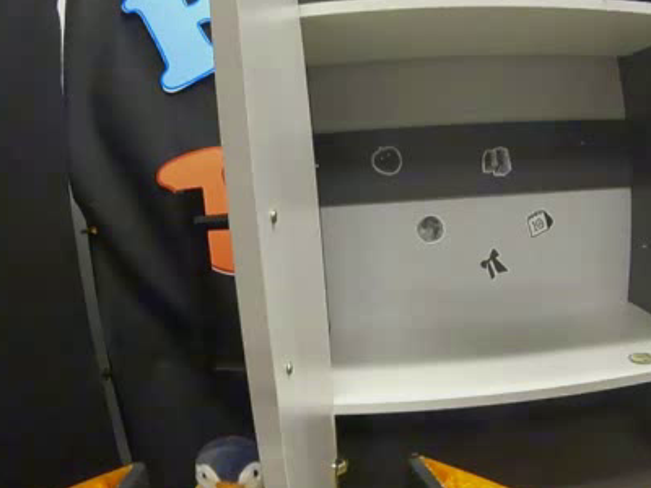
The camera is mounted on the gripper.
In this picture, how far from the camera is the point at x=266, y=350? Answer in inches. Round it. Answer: 9
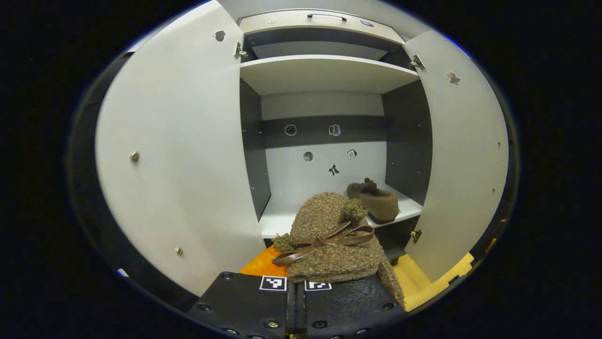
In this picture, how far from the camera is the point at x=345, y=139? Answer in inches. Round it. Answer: 21
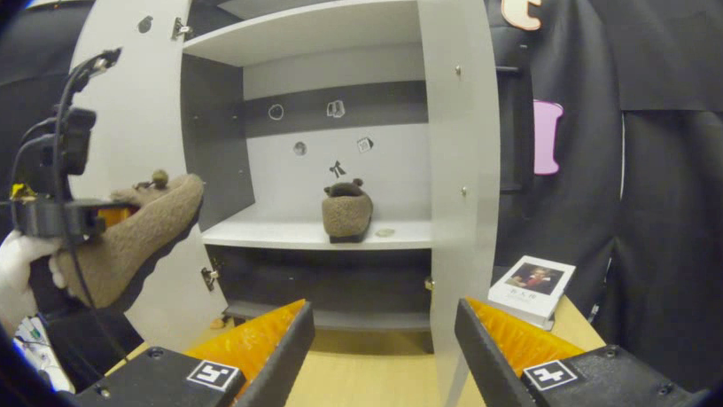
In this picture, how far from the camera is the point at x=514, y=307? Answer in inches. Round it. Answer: 21
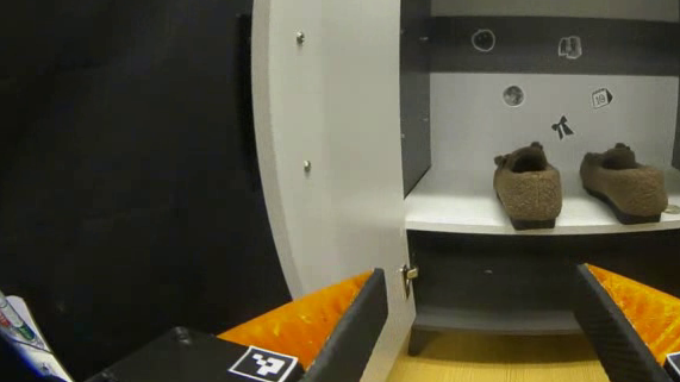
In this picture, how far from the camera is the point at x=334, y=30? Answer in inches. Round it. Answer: 11
